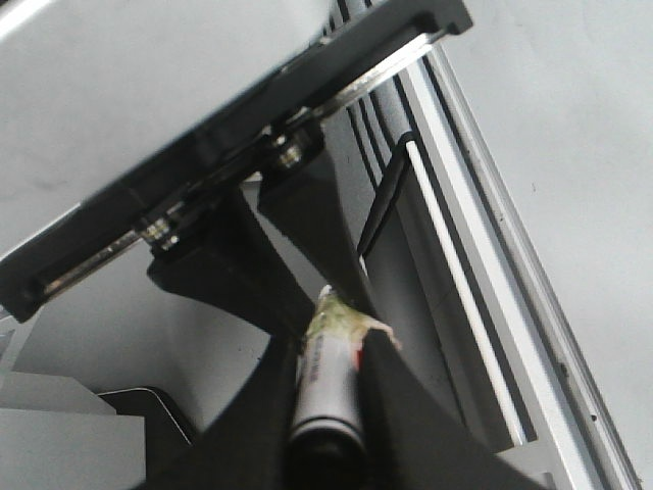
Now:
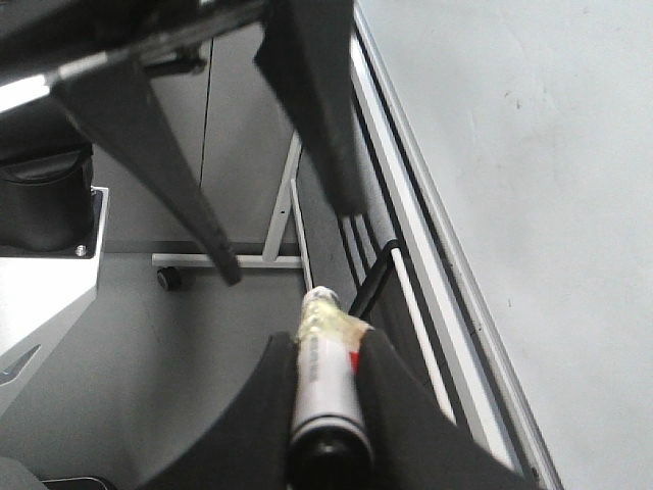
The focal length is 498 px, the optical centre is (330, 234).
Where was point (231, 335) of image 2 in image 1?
hidden
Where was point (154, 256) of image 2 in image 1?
hidden
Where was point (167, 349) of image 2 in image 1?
hidden
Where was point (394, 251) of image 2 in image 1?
[409, 145]
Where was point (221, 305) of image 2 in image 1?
hidden
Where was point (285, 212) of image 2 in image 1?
hidden
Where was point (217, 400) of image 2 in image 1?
hidden
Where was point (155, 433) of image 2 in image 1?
[199, 344]
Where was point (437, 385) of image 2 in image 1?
[459, 282]
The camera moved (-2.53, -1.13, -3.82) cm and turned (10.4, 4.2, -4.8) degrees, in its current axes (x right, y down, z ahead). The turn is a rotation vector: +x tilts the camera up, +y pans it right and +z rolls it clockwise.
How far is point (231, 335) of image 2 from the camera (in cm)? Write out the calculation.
Match in image 1: hidden, so can't triangulate
Estimated depth: about 119.4 cm
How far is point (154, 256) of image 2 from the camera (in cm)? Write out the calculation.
Match in image 1: hidden, so can't triangulate
Estimated depth: about 122.6 cm
